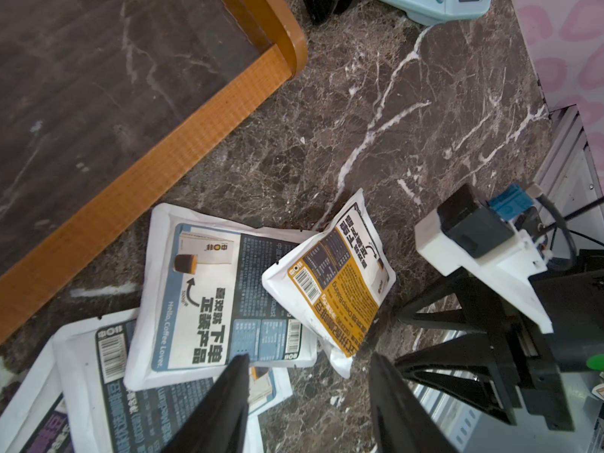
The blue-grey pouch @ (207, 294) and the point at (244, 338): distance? Approximately 3.6 centimetres
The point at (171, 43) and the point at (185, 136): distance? Approximately 6.3 centimetres
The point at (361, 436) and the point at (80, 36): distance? Approximately 35.2 centimetres
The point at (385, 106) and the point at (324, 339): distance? Approximately 19.7 centimetres
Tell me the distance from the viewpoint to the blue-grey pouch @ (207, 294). Approximately 15.5 centimetres
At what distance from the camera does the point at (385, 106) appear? Approximately 23.4 centimetres
